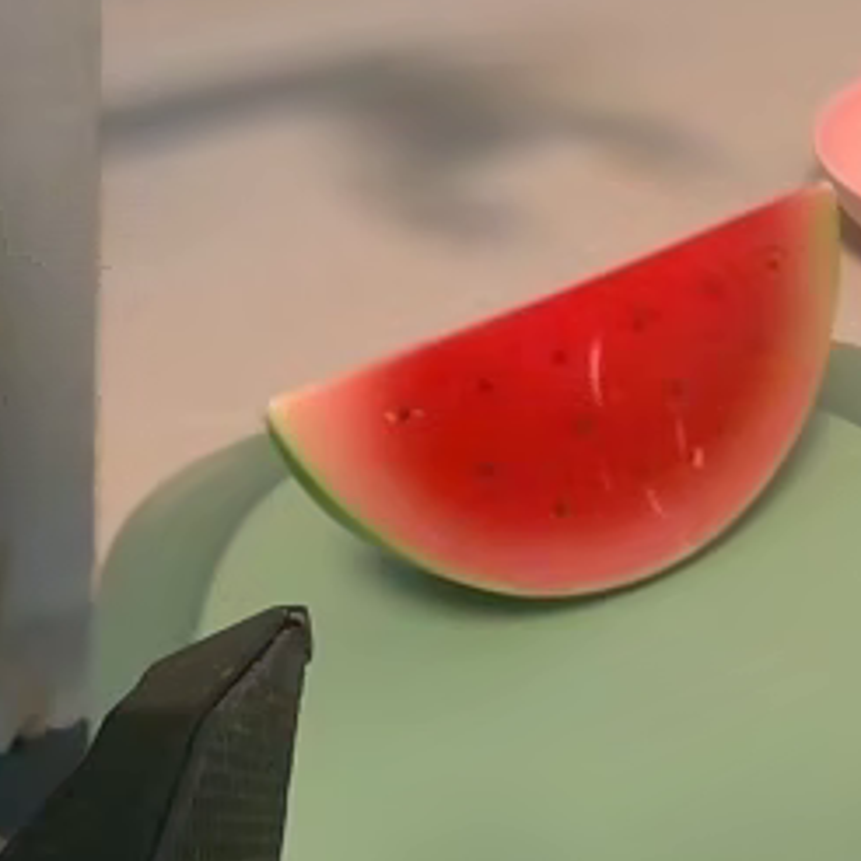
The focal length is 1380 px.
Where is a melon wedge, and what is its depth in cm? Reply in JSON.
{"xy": [561, 449], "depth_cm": 26.4}
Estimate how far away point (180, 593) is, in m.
0.29
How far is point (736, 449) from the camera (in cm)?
28.0
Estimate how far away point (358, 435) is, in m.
0.25
